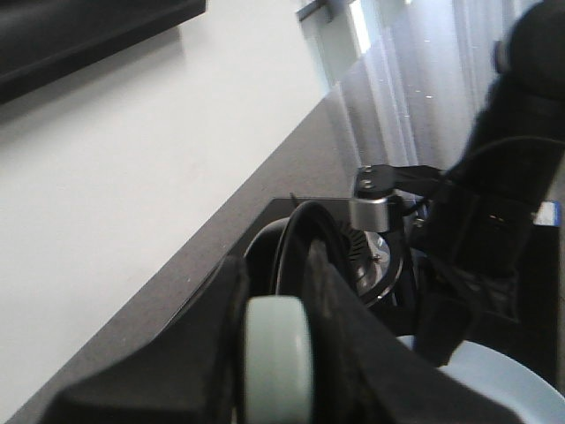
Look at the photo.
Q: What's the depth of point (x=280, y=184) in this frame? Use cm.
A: I'd say 79.4 cm.
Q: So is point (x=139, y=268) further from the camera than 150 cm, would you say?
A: No.
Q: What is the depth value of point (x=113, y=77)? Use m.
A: Maybe 0.577 m.
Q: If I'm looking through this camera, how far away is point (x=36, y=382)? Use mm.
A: I'd estimate 500 mm.
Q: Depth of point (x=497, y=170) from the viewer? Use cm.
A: I'd say 26.7 cm.
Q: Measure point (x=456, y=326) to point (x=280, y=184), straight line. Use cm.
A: roughly 51.5 cm
